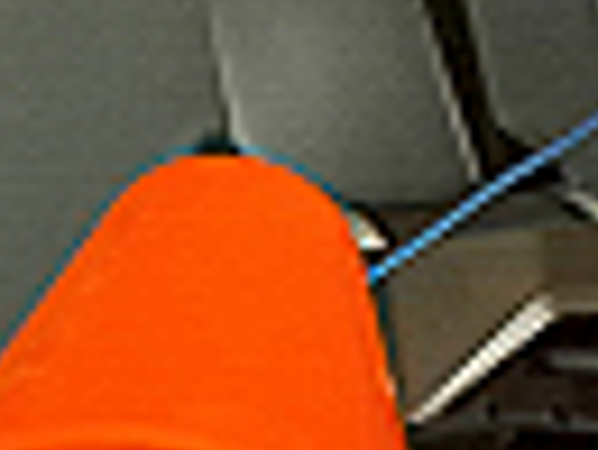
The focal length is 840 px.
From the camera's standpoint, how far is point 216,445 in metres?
0.09

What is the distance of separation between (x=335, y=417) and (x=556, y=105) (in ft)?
1.75

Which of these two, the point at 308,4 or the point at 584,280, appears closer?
the point at 584,280

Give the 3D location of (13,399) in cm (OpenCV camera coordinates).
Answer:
(-3.5, 2.2, 10.2)

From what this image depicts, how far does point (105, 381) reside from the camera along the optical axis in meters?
0.10

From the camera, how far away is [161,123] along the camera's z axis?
45.7 centimetres

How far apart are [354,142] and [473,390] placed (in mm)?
246

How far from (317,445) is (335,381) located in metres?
0.02

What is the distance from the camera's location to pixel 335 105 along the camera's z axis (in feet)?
1.84

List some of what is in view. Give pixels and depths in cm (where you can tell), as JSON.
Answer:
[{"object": "thin blue cable", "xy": [575, 142]}, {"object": "orange cup", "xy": [161, 408], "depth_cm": 9.4}]

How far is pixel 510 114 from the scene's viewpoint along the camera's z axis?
1.892 feet

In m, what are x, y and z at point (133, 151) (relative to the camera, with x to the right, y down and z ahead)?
(-0.090, -0.040, 0.447)

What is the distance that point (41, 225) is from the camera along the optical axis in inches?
16.49

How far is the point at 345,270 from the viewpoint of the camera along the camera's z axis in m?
0.15

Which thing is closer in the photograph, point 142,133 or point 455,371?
point 455,371

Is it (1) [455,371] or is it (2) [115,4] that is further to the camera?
(2) [115,4]

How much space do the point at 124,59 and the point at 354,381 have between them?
373mm

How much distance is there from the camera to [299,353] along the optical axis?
115mm
